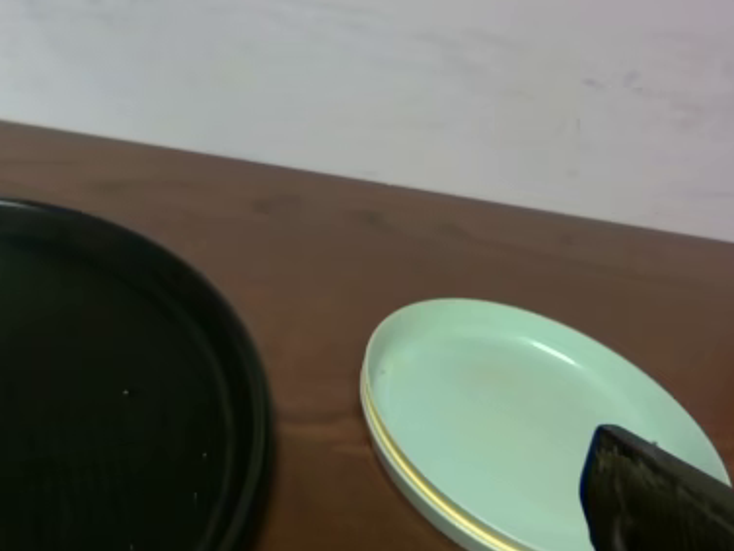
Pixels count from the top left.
(1) How far off is point (193, 293) from whoever took this picture?
Solution: 37 centimeters from the camera.
(2) Which is nearer to the camera, would you say: point (0, 168) or point (472, 380)?
Solution: Point (472, 380) is closest.
(3) Checking: how far is point (376, 121) from my camera right now?
Solution: Looks like 58 centimeters.
(4) what depth is point (146, 111) at
Solution: It's about 55 centimeters away.
(5) Does the gap between the lens and point (707, 102) exceed 130 centimeters?
Solution: no
